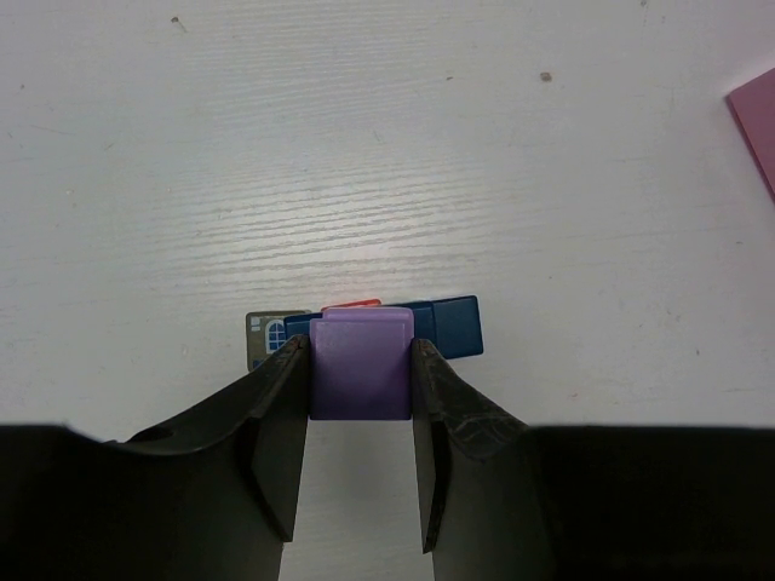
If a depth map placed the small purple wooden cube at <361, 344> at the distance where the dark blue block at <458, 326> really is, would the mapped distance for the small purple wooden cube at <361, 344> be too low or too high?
too high

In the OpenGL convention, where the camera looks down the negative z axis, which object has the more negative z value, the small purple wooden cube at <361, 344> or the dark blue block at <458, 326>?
the dark blue block

